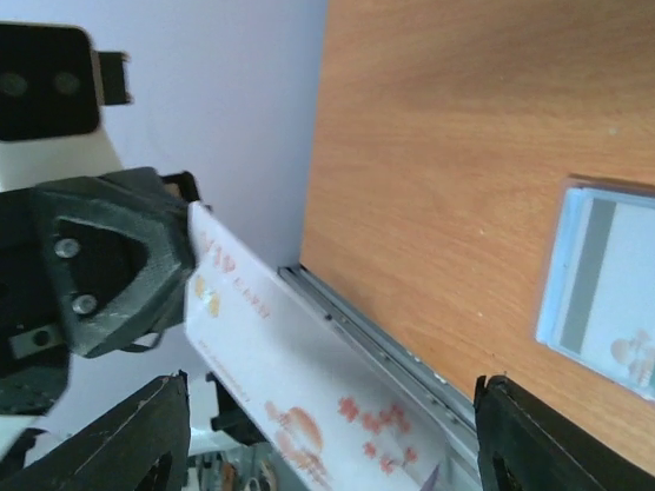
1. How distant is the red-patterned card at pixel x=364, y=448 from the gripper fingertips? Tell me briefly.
The distance separating the red-patterned card at pixel x=364, y=448 from the fingertips is 13 millimeters.
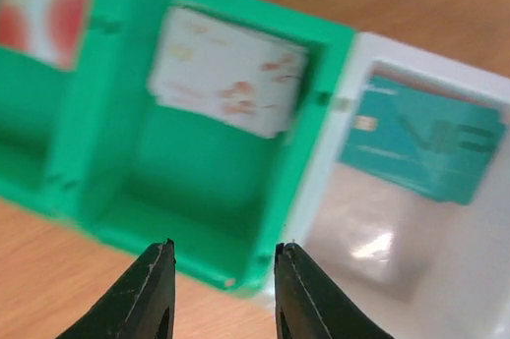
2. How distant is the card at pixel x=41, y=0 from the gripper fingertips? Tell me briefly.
The distance separating the card at pixel x=41, y=0 from the fingertips is 232 millimeters.
